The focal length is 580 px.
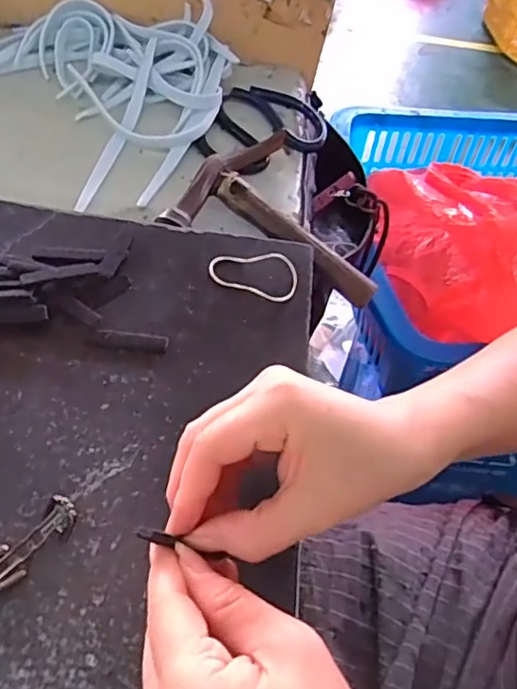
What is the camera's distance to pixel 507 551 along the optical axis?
1.385 feet

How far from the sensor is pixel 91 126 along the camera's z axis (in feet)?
1.642

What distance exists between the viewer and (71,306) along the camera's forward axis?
35.9 cm

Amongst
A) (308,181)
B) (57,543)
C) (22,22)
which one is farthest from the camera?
(22,22)

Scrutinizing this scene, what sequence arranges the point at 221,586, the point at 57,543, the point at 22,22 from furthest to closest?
the point at 22,22 → the point at 57,543 → the point at 221,586

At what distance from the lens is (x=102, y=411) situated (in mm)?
332

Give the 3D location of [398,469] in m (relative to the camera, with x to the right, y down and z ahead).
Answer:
(0.062, 0.054, 0.263)

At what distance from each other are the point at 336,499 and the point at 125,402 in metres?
0.142

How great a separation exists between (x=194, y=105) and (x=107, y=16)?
0.496 feet

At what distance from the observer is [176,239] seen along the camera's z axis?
405mm

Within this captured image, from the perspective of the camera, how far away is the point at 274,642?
0.217m

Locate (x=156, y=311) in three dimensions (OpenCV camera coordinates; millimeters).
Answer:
(-66, -22, 370)

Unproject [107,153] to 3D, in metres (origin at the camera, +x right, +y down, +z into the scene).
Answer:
(-0.130, -0.165, 0.478)

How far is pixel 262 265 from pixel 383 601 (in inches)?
9.23

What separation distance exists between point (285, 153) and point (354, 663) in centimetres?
39.3

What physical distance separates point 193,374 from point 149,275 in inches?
3.15

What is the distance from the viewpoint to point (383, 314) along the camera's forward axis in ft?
1.906

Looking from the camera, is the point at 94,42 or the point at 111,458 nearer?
the point at 111,458

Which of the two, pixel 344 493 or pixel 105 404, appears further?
pixel 105 404

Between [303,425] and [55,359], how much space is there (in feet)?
0.567

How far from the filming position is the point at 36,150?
19.02 inches

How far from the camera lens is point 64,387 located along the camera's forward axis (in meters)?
0.336

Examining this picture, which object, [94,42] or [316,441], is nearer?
[316,441]
